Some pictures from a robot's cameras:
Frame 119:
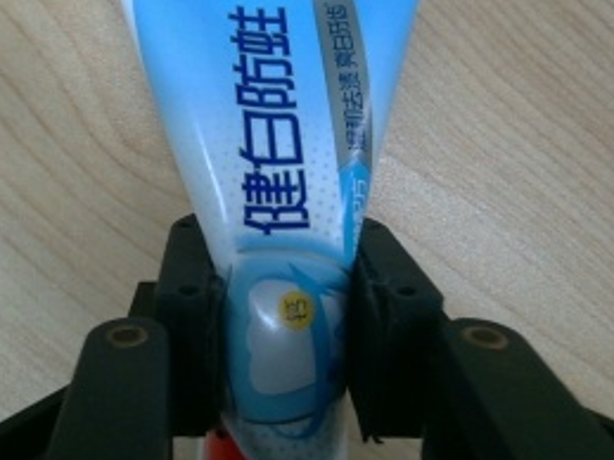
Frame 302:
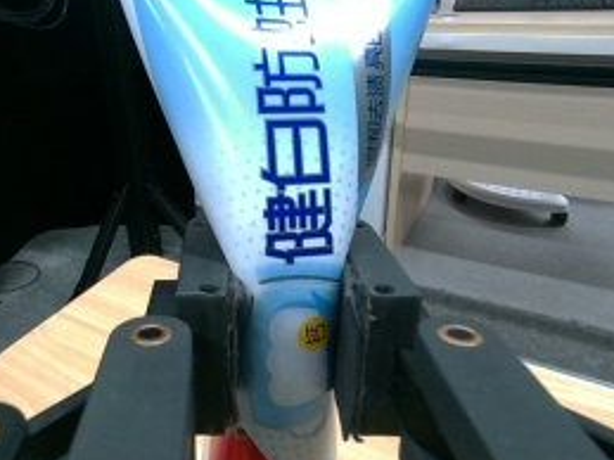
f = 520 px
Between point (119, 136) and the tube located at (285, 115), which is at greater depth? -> point (119, 136)
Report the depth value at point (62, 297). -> 1474mm
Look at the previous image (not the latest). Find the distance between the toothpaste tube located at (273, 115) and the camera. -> 79mm
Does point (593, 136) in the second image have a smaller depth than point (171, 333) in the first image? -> no
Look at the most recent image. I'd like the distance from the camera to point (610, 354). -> 1366mm
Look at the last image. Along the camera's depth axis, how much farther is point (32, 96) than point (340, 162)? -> 1310mm
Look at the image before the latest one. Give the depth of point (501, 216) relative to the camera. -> 125mm
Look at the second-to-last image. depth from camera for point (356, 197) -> 83mm
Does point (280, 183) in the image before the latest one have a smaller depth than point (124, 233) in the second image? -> yes
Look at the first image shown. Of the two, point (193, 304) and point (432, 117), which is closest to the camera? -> point (193, 304)
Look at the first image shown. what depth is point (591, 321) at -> 130mm
